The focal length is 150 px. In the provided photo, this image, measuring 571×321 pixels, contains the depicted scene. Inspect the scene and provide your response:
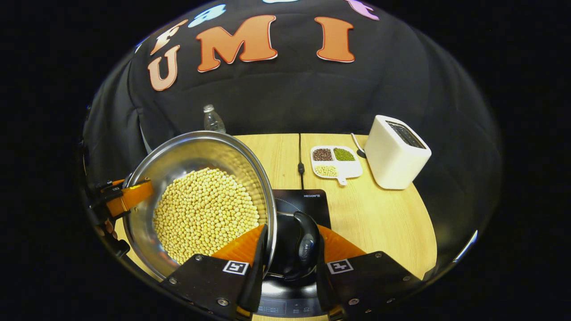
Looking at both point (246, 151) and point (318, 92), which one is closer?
point (246, 151)

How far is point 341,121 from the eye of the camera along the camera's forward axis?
66.0 centimetres

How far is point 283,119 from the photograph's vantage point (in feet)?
2.201

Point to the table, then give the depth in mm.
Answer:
[378, 218], 287 mm

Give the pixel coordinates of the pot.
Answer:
(201,200)

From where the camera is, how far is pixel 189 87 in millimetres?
490

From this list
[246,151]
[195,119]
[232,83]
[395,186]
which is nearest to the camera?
[246,151]

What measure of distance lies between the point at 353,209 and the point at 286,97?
0.560 meters

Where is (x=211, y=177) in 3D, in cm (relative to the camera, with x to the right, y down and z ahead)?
(-12.9, 2.7, 22.7)

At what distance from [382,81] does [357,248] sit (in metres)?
0.756

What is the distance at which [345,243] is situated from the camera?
95 mm

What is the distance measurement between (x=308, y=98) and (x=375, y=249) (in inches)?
26.15

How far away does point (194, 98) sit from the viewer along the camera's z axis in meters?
0.545

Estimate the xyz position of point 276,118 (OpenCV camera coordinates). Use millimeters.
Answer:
(-45, -244, 668)

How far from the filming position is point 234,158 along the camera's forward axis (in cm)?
19.8

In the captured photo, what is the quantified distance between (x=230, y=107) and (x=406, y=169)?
2.435 feet

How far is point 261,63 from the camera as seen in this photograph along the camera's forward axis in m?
0.451

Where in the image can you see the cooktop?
[304, 205]

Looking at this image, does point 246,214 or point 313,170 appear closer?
point 246,214

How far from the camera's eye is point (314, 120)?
665 millimetres
